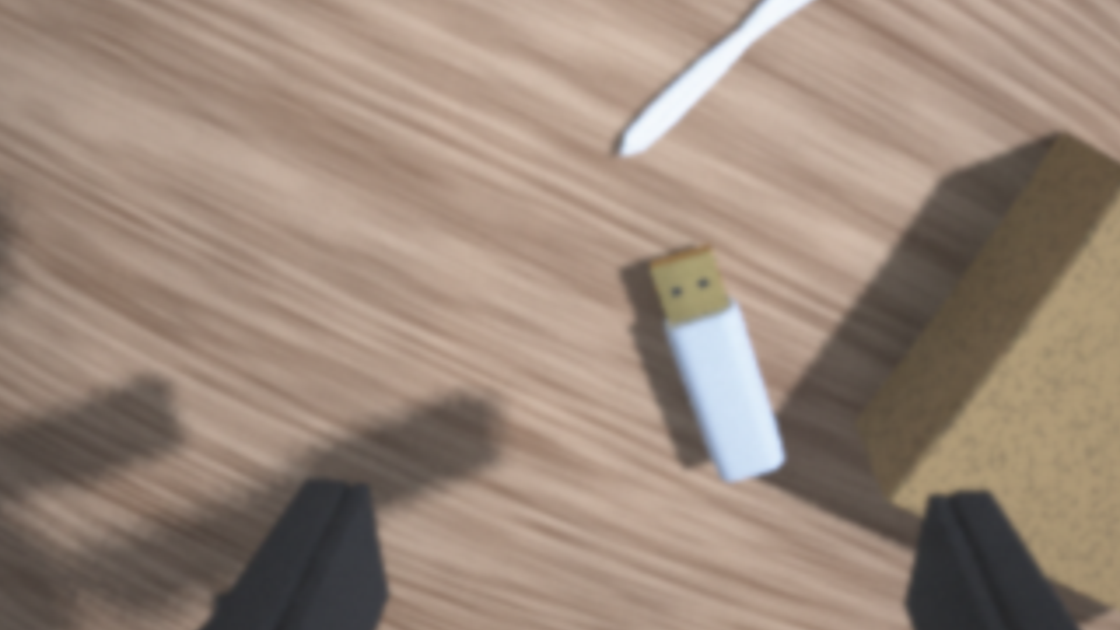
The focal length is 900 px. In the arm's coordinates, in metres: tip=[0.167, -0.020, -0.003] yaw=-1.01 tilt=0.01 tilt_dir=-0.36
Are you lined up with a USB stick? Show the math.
USB stick: at (715, 365)
Going straight down, the gripper lands at: (647, 293)
Offset right in the picture ≈ 0.012 m
Offset up in the picture ≈ -0.010 m
Picture right, in the arm's axes = (cos(yaw), sin(yaw)) = (cos(-1.01), sin(-1.01)) = (0.532, -0.847)
Picture up, in the arm's axes = (-sin(yaw), cos(yaw)) = (0.847, 0.532)
Move = offset right × picture right + offset up × picture up = 0.012 × (0.532, -0.847) + (-0.010) × (0.847, 0.532) = (-0.002, -0.015) m
New position = tip + move = (0.167, -0.020) + (-0.002, -0.015) = (0.165, -0.035) m
Distance to move = √((-0.002)² + (-0.015)²) = 0.015 m
Lined up (within 0.02 m)? 0.015 < 0.02, so yes
